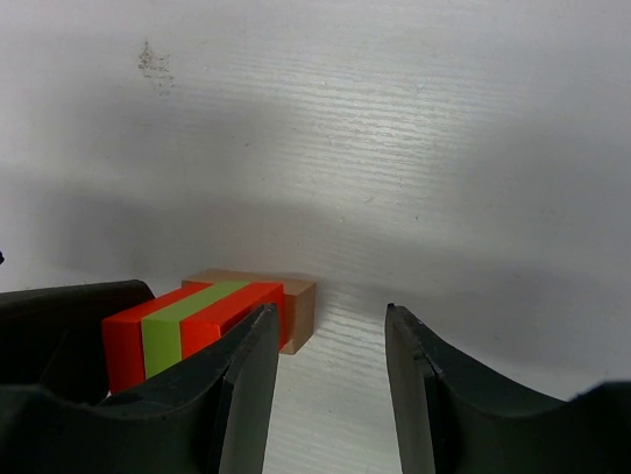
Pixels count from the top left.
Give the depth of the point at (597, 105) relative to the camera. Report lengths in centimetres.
about 15.4 centimetres

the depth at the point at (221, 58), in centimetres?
about 19.2 centimetres

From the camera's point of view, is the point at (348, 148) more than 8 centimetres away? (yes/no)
yes

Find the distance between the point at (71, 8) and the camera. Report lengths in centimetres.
about 21.0 centimetres

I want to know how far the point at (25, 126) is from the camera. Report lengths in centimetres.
about 22.7 centimetres

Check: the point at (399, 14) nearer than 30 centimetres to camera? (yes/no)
yes

